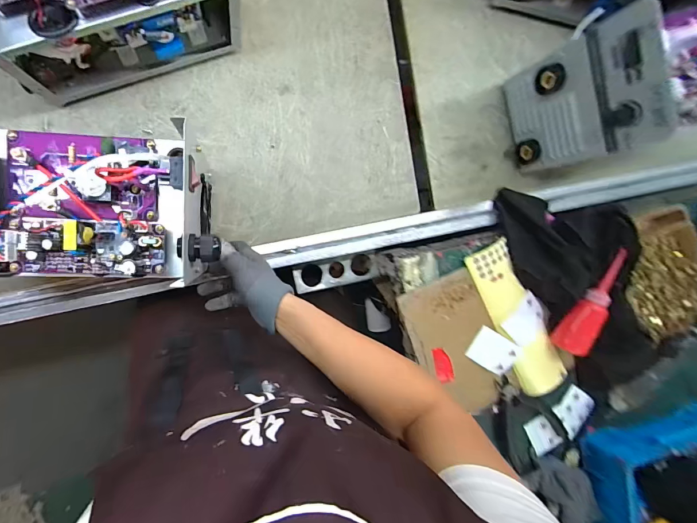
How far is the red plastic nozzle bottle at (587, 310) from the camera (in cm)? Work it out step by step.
Edge pixels: (628, 253), (554, 346)
Real size ≈ 18.7 cm
Size in pixels = √((628 − 554)² + (346 − 253)²) = 119 px
Focal length ≈ 350 px
Distance from the camera = focal length × real size ÷ size in pixels = 350 × 18.7 ÷ 119 = 55.0 cm
